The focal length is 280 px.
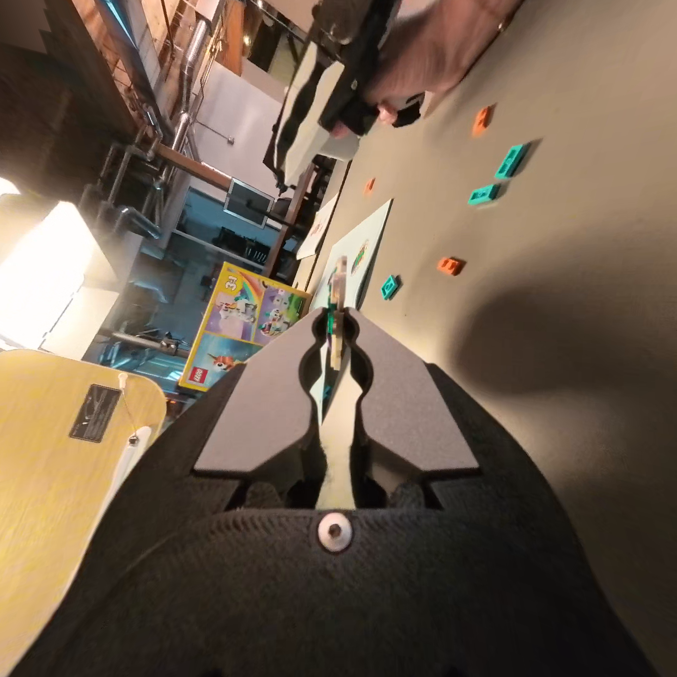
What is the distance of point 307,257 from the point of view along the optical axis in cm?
62.8

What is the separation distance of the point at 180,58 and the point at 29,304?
6496mm

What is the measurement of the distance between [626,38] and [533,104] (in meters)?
0.039

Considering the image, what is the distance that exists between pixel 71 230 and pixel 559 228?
0.685 m

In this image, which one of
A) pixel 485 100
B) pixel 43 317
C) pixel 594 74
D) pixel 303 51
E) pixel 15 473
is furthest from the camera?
pixel 43 317

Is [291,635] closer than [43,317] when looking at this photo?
Yes

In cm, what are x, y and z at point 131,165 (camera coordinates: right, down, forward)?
(-316.9, -264.5, 435.3)

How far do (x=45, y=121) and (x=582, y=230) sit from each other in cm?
475.3

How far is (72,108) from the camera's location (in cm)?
332.3

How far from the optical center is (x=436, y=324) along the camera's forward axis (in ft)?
0.564

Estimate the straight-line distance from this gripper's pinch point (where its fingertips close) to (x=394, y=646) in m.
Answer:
0.127

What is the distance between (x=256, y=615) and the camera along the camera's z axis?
41 mm

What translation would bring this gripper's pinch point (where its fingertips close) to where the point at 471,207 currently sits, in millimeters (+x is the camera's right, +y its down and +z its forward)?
(83, -67, 26)

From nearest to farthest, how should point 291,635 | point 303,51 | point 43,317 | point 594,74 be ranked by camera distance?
point 291,635 < point 594,74 < point 303,51 < point 43,317

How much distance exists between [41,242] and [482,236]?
594mm

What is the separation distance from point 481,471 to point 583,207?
0.388 ft

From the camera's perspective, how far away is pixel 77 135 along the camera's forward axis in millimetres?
3495

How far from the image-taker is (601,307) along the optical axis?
9.8 centimetres

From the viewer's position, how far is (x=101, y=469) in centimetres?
36.4

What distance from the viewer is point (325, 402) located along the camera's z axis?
0.284m

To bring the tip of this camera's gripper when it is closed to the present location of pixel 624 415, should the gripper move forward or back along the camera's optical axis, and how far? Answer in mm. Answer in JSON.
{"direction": "back", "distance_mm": 68}

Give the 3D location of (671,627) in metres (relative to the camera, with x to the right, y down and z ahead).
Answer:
(0.076, 0.066, 0.065)

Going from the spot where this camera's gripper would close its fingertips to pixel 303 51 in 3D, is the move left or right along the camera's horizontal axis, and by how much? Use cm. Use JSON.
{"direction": "left", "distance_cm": 3.1}

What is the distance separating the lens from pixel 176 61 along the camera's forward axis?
460.2 cm

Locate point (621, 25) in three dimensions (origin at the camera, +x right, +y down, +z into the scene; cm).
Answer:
(12.5, -13.8, 12.6)

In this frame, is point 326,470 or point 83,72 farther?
point 83,72
